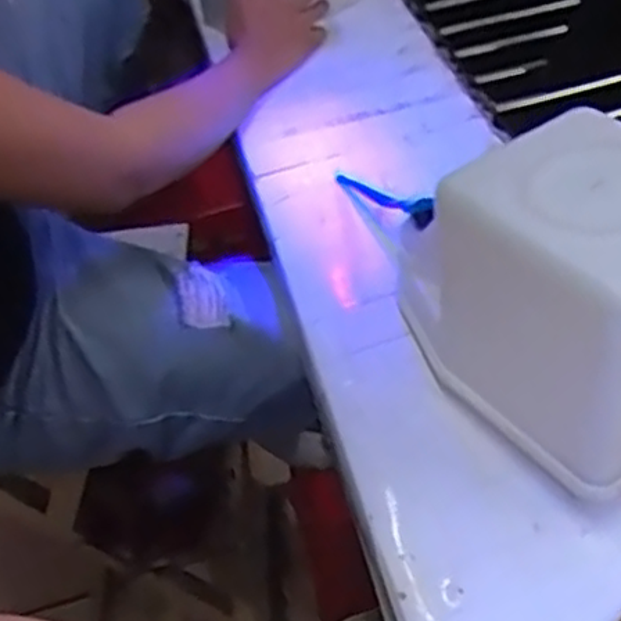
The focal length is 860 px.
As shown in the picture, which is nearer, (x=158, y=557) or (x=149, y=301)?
(x=149, y=301)

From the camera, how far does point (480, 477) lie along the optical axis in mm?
541

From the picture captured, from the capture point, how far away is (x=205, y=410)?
29.57 inches

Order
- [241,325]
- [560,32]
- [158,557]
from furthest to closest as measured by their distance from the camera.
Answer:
[158,557] → [560,32] → [241,325]

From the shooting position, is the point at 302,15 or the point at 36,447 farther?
the point at 302,15

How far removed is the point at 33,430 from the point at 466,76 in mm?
570

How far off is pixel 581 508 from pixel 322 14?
0.645 metres

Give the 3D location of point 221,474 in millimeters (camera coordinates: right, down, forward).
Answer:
(-110, 207, 1091)

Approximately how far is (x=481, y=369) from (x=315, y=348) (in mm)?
147

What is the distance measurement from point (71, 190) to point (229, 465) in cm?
54.2

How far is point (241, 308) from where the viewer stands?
74.2 centimetres

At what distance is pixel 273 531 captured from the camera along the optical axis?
1405 millimetres

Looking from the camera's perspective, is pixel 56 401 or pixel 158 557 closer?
pixel 56 401

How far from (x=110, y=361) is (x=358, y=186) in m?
0.260

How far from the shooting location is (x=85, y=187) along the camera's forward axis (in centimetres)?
64.9

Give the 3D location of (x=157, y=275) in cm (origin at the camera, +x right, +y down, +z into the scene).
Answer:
(-13.1, -3.0, 77.0)

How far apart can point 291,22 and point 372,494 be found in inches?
22.65

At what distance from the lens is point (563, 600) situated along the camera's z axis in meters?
0.481

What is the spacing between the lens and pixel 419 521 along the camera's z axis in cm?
52.3

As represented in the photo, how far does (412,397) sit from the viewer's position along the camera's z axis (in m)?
0.593

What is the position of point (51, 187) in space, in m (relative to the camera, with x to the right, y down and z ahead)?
(-0.179, -0.085, 0.633)

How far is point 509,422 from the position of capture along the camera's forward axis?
54.3 cm

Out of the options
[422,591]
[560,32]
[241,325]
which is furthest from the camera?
[560,32]
